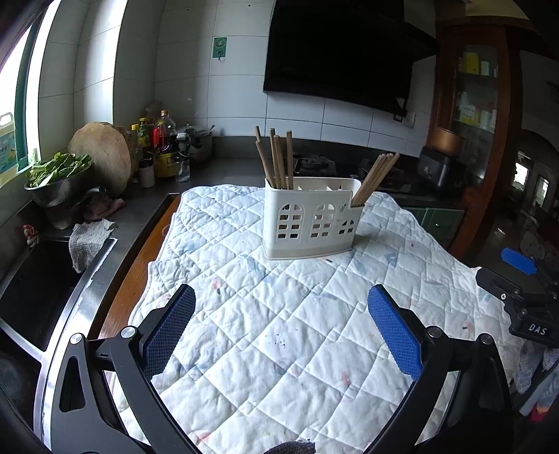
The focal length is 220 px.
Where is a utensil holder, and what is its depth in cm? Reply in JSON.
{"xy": [311, 219], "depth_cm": 37.7}
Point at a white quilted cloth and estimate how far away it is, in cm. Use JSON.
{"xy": [280, 355], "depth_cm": 24.2}
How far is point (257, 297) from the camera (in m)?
0.33
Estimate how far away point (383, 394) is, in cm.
18.7
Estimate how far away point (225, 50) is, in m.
0.84
